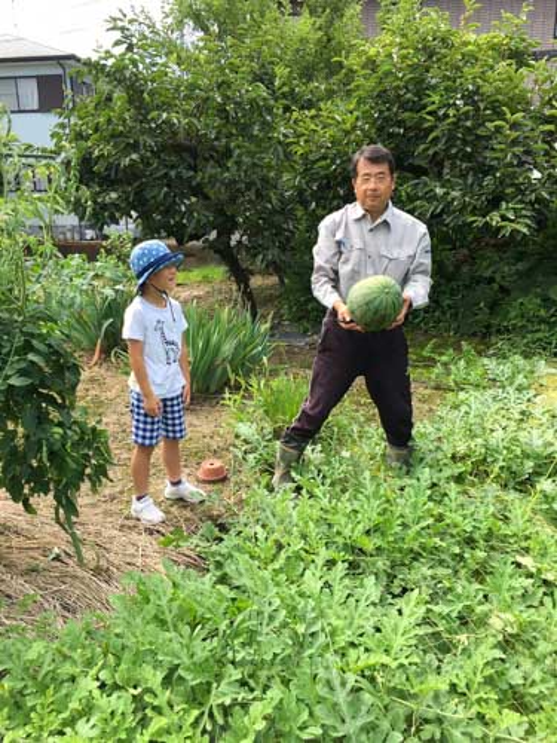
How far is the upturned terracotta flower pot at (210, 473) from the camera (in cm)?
382.6
